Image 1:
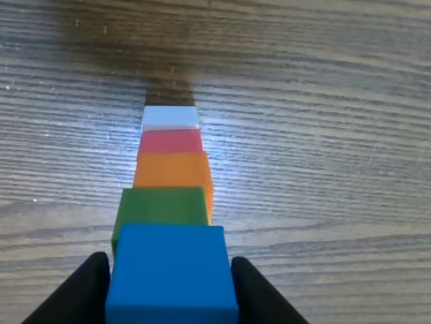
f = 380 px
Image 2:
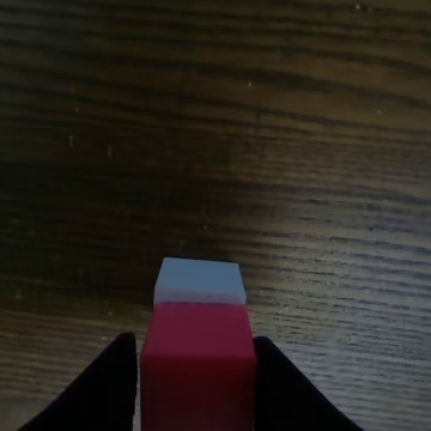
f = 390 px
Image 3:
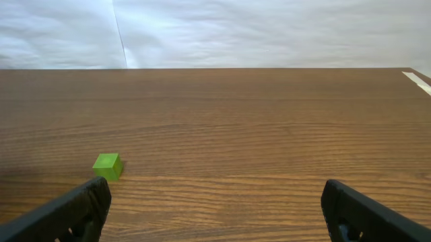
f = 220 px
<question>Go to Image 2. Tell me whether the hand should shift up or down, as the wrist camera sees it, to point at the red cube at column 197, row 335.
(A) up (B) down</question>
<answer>(A)</answer>
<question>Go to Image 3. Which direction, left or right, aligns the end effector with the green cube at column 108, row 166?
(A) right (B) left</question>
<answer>(B)</answer>
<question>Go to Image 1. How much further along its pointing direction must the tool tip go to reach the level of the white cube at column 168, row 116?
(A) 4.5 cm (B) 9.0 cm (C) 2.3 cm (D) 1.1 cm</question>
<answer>(B)</answer>
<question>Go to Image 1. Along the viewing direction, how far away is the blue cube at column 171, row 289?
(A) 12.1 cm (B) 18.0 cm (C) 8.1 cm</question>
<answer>(C)</answer>
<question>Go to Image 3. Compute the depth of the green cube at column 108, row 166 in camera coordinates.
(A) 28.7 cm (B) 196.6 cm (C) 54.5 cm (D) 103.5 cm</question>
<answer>(A)</answer>
